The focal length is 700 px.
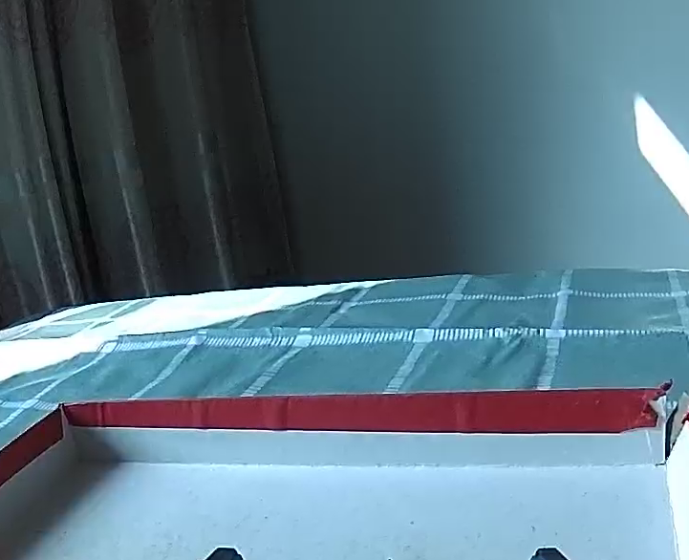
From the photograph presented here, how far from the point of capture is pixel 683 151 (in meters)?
0.968

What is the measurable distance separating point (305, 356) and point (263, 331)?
0.194 feet

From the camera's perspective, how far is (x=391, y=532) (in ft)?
0.878

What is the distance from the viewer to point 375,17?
3.966ft

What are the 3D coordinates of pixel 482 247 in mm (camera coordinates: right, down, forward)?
(233, -57, 1206)

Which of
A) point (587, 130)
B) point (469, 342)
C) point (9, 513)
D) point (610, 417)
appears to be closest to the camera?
point (610, 417)

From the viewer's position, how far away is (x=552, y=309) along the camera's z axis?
0.507 m

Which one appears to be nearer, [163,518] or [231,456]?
[163,518]

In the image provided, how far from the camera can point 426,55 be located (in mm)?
1175

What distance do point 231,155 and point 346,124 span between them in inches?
9.46

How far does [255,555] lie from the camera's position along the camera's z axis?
26.4 cm

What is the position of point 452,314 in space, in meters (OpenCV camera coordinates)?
(0.081, 0.026, 0.533)

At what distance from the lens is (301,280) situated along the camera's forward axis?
1432 millimetres

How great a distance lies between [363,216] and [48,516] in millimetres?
1050

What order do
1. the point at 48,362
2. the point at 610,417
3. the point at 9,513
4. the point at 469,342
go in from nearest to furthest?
the point at 610,417, the point at 9,513, the point at 469,342, the point at 48,362

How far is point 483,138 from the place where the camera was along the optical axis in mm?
1156

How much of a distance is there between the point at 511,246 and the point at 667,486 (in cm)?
93.6

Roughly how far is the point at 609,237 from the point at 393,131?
41.8 centimetres

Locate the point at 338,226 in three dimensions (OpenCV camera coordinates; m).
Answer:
(-0.011, -0.103, 1.359)

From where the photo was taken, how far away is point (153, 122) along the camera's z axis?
1228 mm

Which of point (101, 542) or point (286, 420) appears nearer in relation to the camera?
point (101, 542)

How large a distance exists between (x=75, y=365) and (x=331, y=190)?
85.0cm

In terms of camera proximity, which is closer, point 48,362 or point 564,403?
point 564,403
